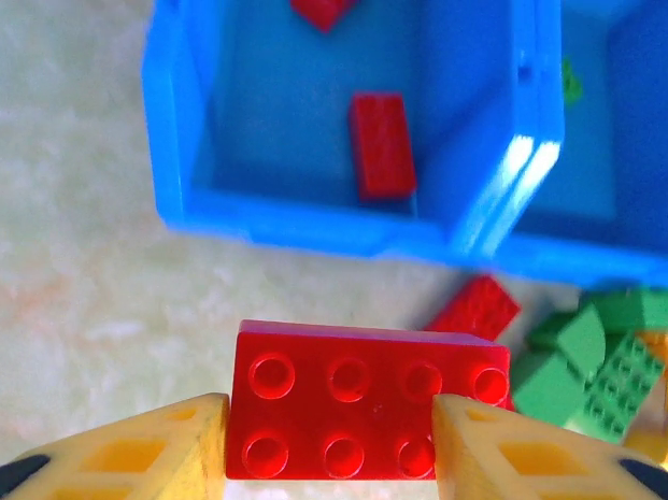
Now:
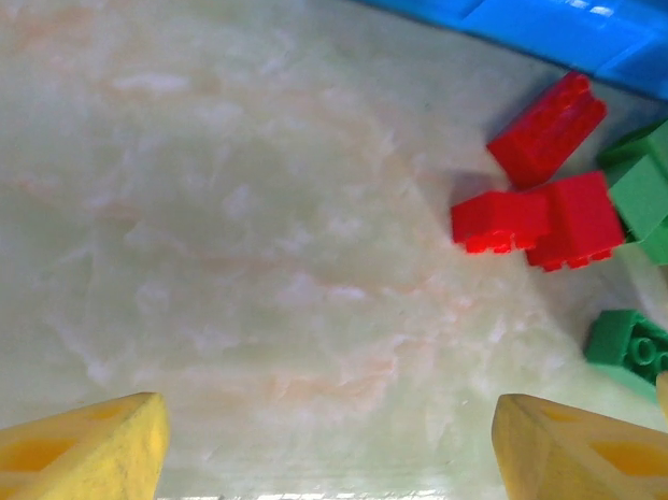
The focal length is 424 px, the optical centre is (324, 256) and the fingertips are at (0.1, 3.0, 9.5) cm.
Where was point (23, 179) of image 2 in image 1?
[14, 425]
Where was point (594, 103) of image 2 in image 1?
[505, 304]
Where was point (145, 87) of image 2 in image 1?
[109, 335]
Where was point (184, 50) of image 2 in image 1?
[140, 298]
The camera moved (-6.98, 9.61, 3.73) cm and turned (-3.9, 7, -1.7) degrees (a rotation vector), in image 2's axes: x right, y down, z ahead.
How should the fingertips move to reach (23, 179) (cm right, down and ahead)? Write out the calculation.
In image 1: (14, 425)
Lens distortion: small
Corrected for the turn = (14, 425) rotated by (3.9, -7, 1.7) degrees = (-69, 397)
Disparity in y = 397 - 179 = 218 px
Pixels from centre = 397 - 256 = 141 px
Depth = (focal length * move down - pixels from centre * move ahead) / disparity = (424 * 9.61 - 141 * 3.73) / 218 = (4074.64 - 525.93) / 218 = 3548.71 / 218 = 16.3 cm
Right of the camera: about -11.8 cm
Down from the camera: about -3.0 cm
Offset = (right, down, depth) - fingertips = (-11.8, -3.0, 16.3) - (0.1, 3.0, 9.5) = (-11.9, -6.0, 6.8) cm
Is that point where the fingertips would close? no
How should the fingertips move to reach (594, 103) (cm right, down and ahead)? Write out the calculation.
In image 1: (505, 304)
Lens distortion: small
Corrected for the turn = (505, 304) rotated by (3.9, -7, 1.7) degrees = (445, 278)
Disparity in y = 278 - 103 = 175 px
Pixels from centre = 278 - 256 = 22 px
Depth = (focal length * move down - pixels from centre * move ahead) / disparity = (424 * 9.61 - 22 * 3.73) / 175 = (4074.64 - 82.06) / 175 = 3992.58 / 175 = 22.8 cm
Right of the camera: about 14.7 cm
Down from the camera: about -8.3 cm
Offset = (right, down, depth) - fingertips = (14.7, -8.3, 22.8) - (0.1, 3.0, 9.5) = (14.6, -11.3, 13.3) cm
Is that point where the fingertips would close? no
